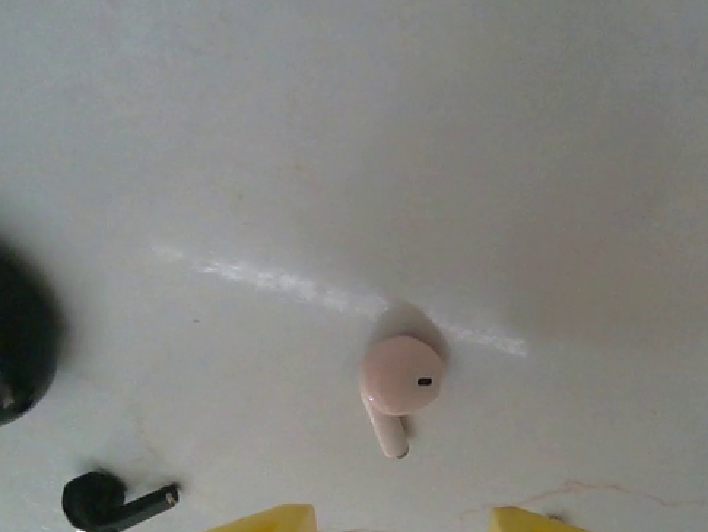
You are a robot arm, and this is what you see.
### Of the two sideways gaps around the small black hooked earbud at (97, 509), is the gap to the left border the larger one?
no

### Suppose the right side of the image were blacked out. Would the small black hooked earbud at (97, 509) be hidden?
no

